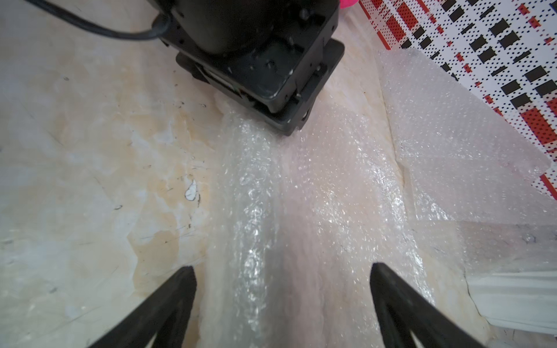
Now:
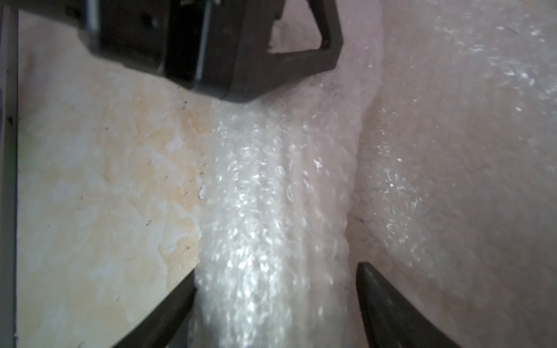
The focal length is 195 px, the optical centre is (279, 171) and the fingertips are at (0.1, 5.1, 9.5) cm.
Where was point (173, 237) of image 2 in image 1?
[149, 229]
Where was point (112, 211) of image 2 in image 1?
[60, 182]
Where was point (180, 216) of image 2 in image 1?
[161, 210]
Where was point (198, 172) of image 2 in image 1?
[188, 173]
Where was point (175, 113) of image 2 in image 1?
[170, 108]
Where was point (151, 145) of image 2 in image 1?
[134, 126]
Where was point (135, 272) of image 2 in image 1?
[89, 259]
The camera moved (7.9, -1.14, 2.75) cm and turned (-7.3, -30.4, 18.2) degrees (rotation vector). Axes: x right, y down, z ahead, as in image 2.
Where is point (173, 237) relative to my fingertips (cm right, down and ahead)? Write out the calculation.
Match in image 1: (149, 229)
Lens distortion: small
With the camera's turn undone = (149, 229) rotated by (7.3, 30.4, -18.2) degrees = (284, 212)
Shift in x = 284 - 173 = 111 px
Pixels from centre = 284 - 279 = 5 px
Depth = (focal length * move right - pixels from centre * move ahead) / shift = (195 * 7.9 - 5 * 2.75) / 111 = (1540.5 - 13.75) / 111 = 1526.75 / 111 = 13.8 cm
Right of the camera ≈ -7.6 cm
Down from the camera ≈ 4.4 cm
From the fingertips = (right, down, depth) - fingertips = (-7.6, 4.4, 13.8) - (0.1, 5.1, 9.5) = (-7.7, -0.7, 4.3) cm
Is that point where the fingertips would close? no
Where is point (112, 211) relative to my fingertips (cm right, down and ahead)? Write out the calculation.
Match in image 1: (60, 182)
Lens distortion: small
With the camera's turn undone = (60, 182) rotated by (7.3, 30.4, -18.2) degrees = (222, 191)
Shift in x = 222 - 112 = 110 px
Pixels from centre = 222 - 279 = -57 px
Depth = (focal length * move right - pixels from centre * move ahead) / shift = (195 * 7.9 - (-57) * 2.75) / 110 = (1540.5 - (-156.75)) / 110 = 1697.25 / 110 = 15.4 cm
Right of the camera ≈ -13.3 cm
Down from the camera ≈ 3.0 cm
From the fingertips = (right, down, depth) - fingertips = (-13.3, 3.0, 15.4) - (0.1, 5.1, 9.5) = (-13.4, -2.1, 5.9) cm
Is that point where the fingertips would close? no
